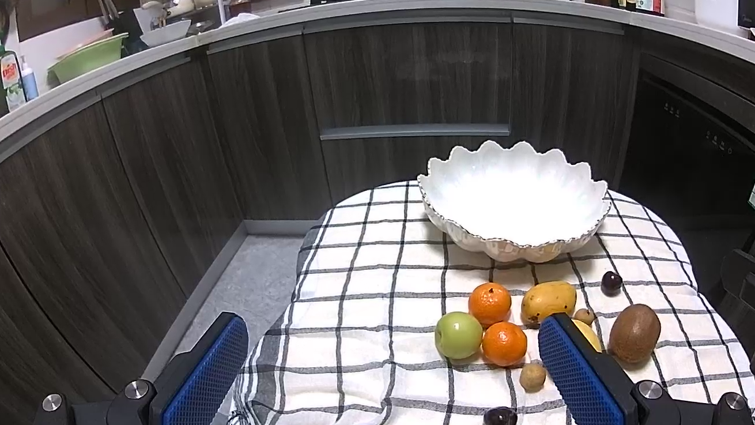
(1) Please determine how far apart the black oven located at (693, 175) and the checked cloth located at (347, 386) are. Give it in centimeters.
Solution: Just about 85.1 cm.
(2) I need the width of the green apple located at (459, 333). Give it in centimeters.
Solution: Best guess: 4.6 cm.
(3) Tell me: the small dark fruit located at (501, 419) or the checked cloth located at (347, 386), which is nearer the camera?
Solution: The small dark fruit.
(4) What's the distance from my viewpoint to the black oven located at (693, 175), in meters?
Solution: It's 0.612 m away.
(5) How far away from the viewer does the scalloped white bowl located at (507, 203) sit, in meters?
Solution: I'd estimate 0.562 m.
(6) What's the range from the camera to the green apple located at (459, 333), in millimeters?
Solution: About 320 mm.
